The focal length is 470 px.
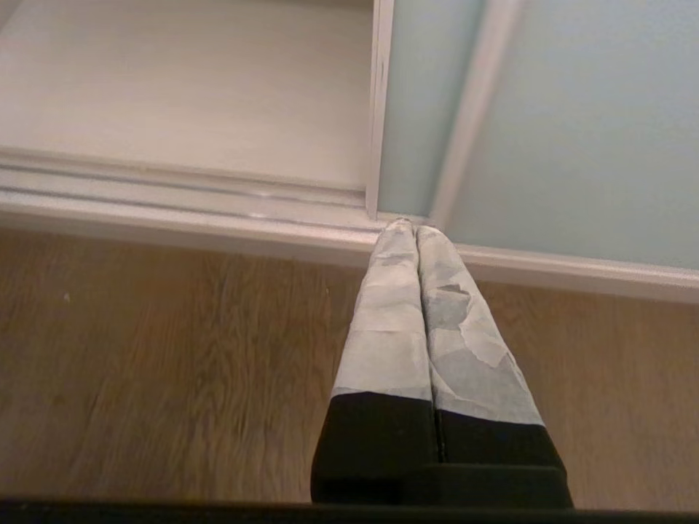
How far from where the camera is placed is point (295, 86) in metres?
0.82

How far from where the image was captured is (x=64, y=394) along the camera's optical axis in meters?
0.67

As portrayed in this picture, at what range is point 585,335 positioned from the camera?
2.323 feet

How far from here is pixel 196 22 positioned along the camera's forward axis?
0.89 metres

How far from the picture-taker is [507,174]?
1.790ft

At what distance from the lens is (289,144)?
76.8 centimetres

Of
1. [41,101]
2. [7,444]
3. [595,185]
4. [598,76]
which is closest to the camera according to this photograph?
[598,76]

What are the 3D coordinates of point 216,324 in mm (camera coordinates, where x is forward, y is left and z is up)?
(715, 199, -94)

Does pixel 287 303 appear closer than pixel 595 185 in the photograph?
No

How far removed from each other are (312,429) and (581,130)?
49.7 centimetres

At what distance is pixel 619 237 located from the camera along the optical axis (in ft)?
2.01

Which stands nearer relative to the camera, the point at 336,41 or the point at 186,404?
the point at 186,404

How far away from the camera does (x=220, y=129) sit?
77.9 centimetres

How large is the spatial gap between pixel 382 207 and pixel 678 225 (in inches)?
15.25

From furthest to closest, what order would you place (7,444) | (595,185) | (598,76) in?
(7,444), (595,185), (598,76)

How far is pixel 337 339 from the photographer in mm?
704

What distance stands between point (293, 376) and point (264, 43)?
602 mm

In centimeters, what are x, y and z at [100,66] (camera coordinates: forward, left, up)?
(83.5, 43.6, 34.2)

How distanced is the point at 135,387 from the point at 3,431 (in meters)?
0.17

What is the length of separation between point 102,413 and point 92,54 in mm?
618

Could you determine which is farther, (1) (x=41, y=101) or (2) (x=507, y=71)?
(1) (x=41, y=101)

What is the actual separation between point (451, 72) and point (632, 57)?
0.519 ft

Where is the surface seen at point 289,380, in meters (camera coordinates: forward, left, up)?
(0.679, 0.086, -0.171)
